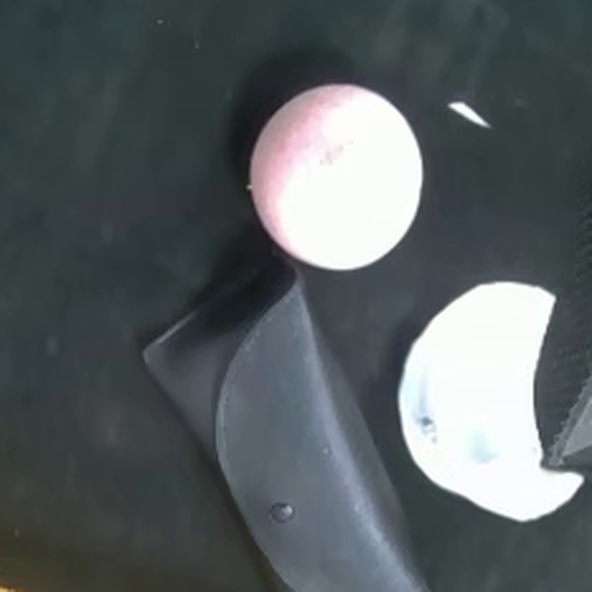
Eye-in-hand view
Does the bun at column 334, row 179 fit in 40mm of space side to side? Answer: no
